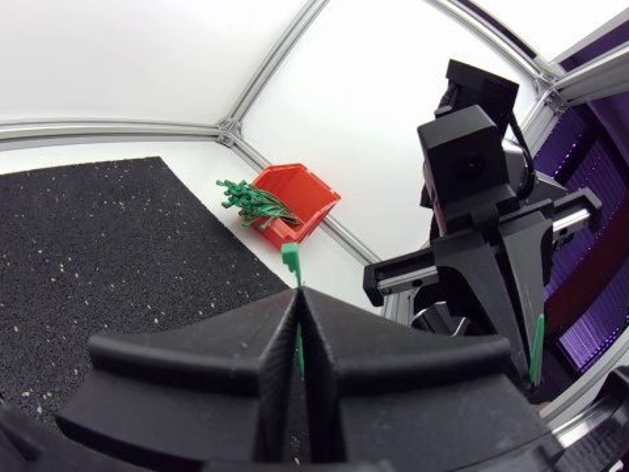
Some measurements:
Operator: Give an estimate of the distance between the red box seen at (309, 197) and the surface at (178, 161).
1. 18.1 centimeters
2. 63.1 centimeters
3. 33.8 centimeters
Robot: 3
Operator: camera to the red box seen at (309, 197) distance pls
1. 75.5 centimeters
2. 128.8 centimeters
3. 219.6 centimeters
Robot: 1
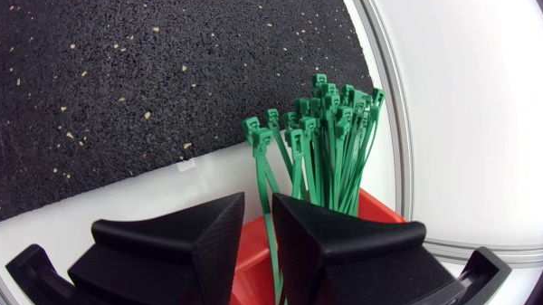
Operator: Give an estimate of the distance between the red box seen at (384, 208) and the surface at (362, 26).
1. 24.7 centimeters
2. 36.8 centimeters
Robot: 2
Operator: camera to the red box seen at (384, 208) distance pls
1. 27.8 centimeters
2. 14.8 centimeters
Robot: 2
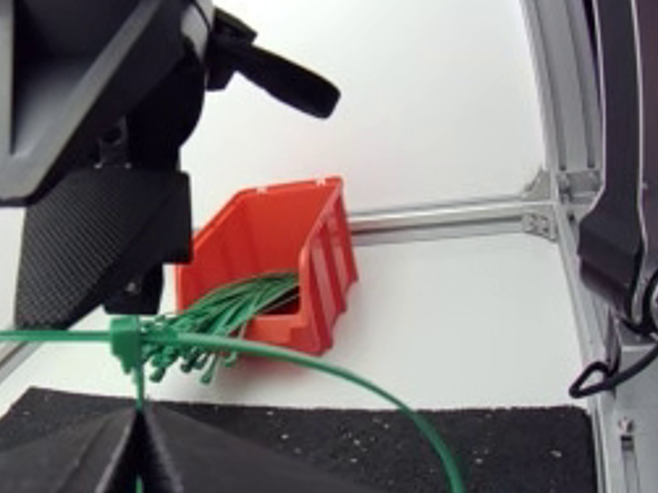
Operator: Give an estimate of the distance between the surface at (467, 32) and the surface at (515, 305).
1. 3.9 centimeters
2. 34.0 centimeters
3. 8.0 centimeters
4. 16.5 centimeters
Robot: 2
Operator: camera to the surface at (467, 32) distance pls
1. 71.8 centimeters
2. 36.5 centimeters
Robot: 1
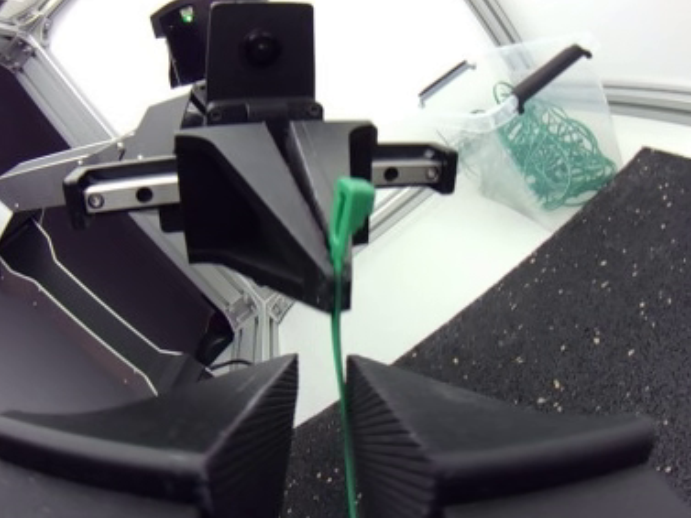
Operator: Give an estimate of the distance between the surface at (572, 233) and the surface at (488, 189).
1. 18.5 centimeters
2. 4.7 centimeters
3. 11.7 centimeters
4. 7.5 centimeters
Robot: 1
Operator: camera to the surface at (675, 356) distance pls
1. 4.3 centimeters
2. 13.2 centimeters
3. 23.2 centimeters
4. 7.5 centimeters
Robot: 3
